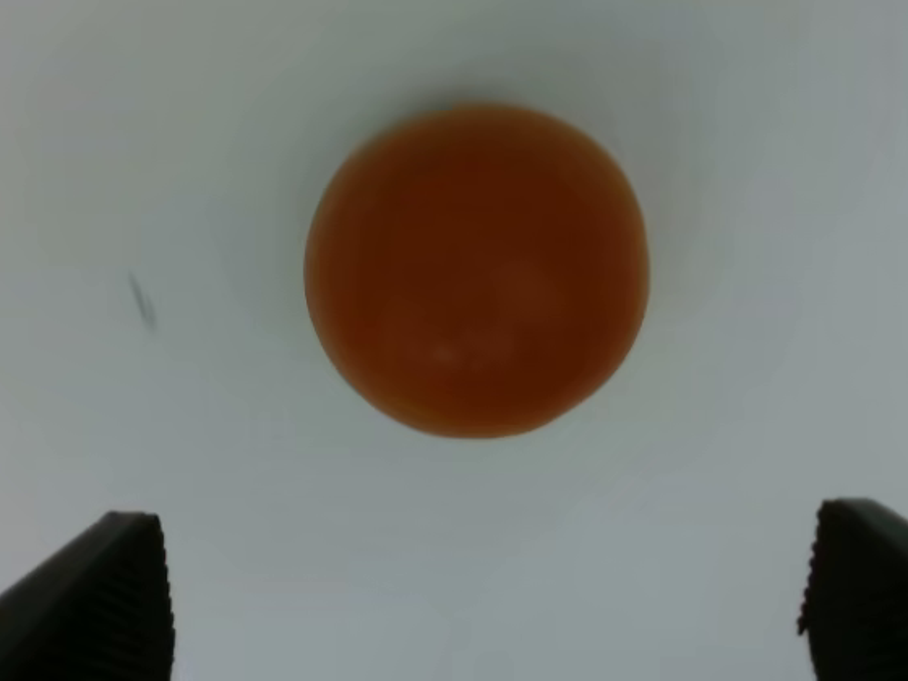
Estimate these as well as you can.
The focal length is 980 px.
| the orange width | 2.7 inches |
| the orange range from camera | 6.9 inches |
